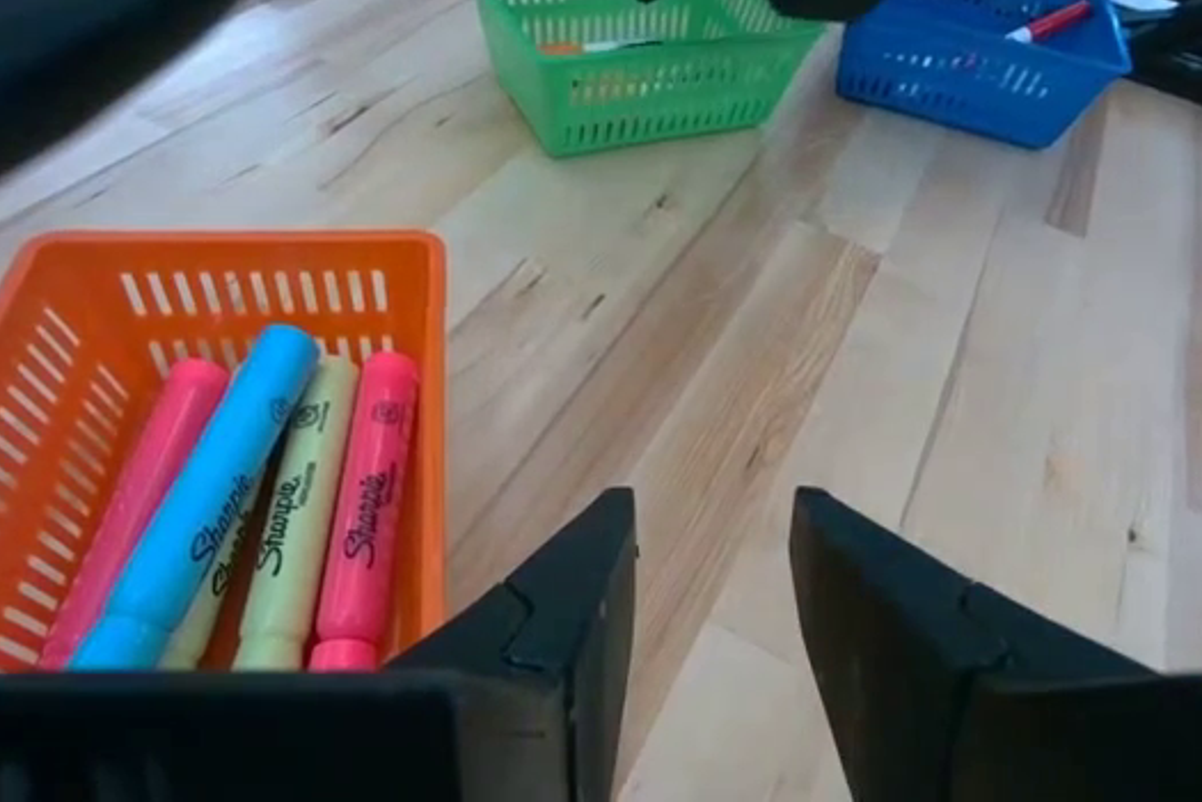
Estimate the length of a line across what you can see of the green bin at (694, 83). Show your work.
Actual span: about 14.9 cm
Opposite edges: (495, 66), (797, 66)
Span in pixels = 797 - 495 = 302 px
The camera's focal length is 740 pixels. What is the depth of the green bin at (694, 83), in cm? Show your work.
Depth = focal length * actual span / span in pixels = 740 * 14.9 / 302 = 36.5 cm
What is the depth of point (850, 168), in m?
0.384
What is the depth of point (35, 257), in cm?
19.8
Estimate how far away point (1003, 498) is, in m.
0.264
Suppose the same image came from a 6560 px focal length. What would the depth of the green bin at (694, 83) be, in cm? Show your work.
Depth = focal length * actual span / span in pixels = 6560 * 14.9 / 302 = 323.7 cm
